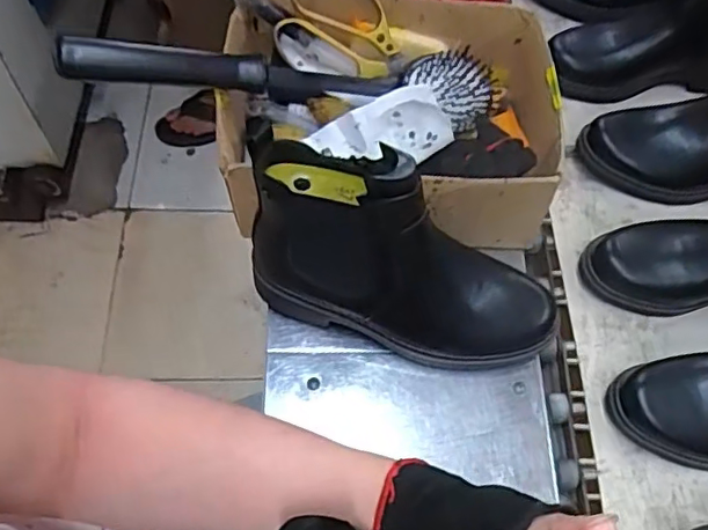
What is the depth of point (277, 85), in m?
0.522
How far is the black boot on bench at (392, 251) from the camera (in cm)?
50.6
